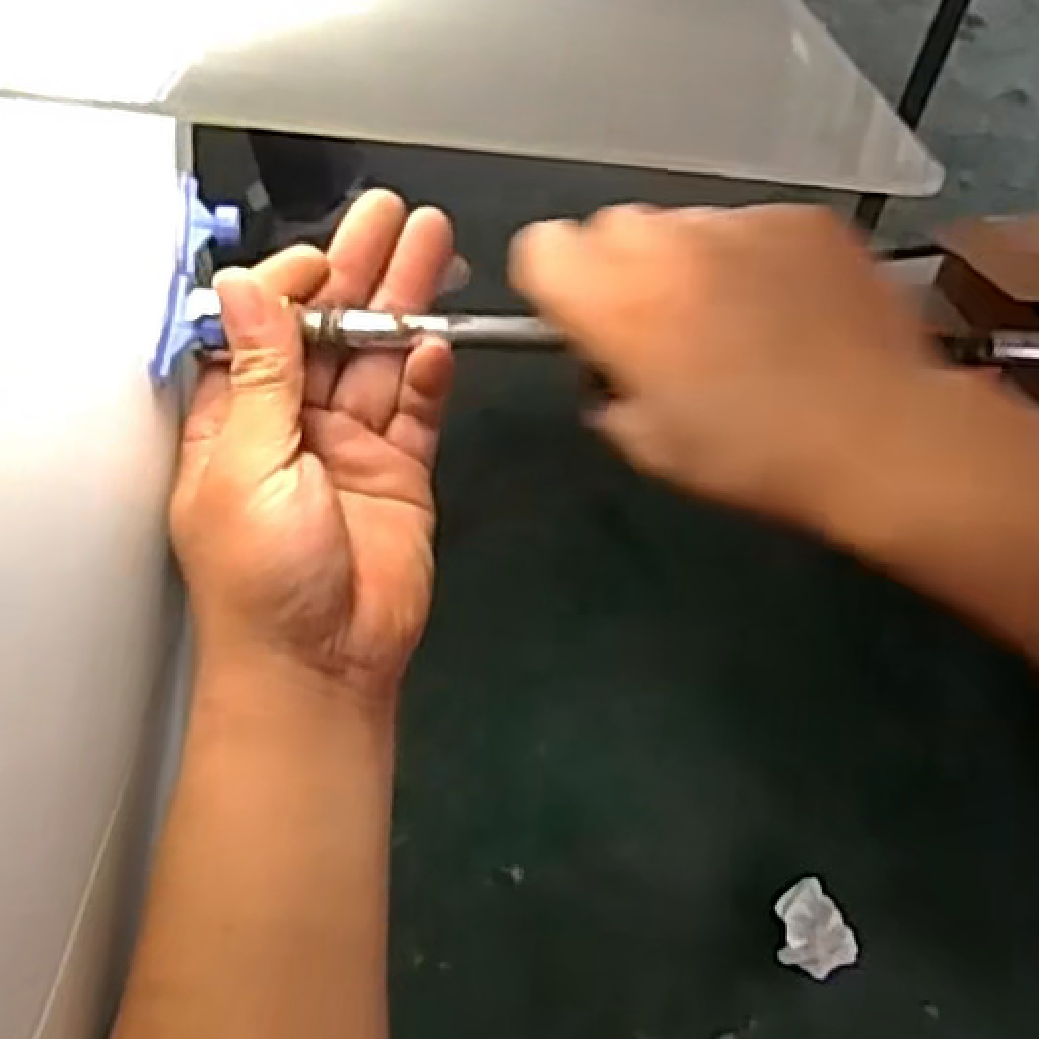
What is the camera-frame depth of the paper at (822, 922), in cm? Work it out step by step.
Edge pixels: (792, 884), (847, 969)
Actual span parallel to the image plane ≈ 8.5 cm
Apparent span = √((847 - 792)² + (969 - 884)²) = 101 px
Focal length ≈ 1210 px
Distance from the camera = focal length · actual span / apparent span = 1210 · 8.5 / 101 = 101.8 cm
